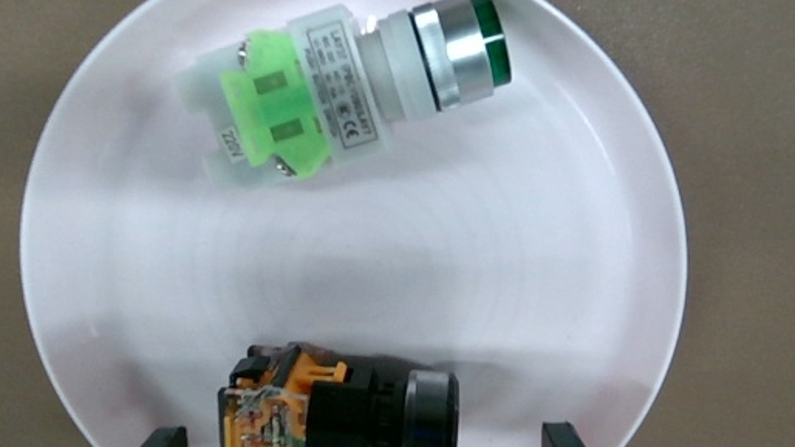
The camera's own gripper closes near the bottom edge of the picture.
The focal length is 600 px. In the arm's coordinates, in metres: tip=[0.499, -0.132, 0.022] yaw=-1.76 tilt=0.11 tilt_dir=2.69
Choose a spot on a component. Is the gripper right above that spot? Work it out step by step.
Component: at (316, 424)
Where the gripper would land: (364, 435)
Offset right in the image ≈ -0.013 m
Offset up in the image ≈ 0.003 m
Image right, in the arm's axes = (cos(yaw), sin(yaw)) = (cos(-1.76), sin(-1.76)) = (-0.188, -0.982)
Image up, in the arm's axes = (-sin(yaw), cos(yaw)) = (0.982, -0.188)
Move = offset right × image right + offset up × image up = -0.013 × (-0.188, -0.982) + 0.003 × (0.982, -0.188) = (0.005, 0.012) m
Target = tip + move = (0.499, -0.132) + (0.005, 0.012) = (0.504, -0.120) m
Distance to move = √(0.005² + 0.012²) = 0.013 m
Lined up (within 0.02 m)? 0.013 < 0.02, so yes
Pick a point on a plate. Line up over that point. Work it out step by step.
Plate: at (504, 252)
Where the gripper would land: (364, 435)
Offset right in the image ≈ 0.042 m
Offset up in the image ≈ 0.044 m
Image right, in the arm's axes = (cos(yaw), sin(yaw)) = (cos(-1.76), sin(-1.76)) = (-0.188, -0.982)
Image up, in the arm's axes = (-sin(yaw), cos(yaw)) = (0.982, -0.188)
Move = offset right × image right + offset up × image up = 0.042 × (-0.188, -0.982) + 0.044 × (0.982, -0.188) = (0.035, -0.050) m
Target = tip + move = (0.499, -0.132) + (0.035, -0.050) = (0.534, -0.182) m
Distance to move = √(0.035² + (-0.050)²) = 0.061 m
Lined up already (within 0.02 m)? 0.061 ≥ 0.02, so no
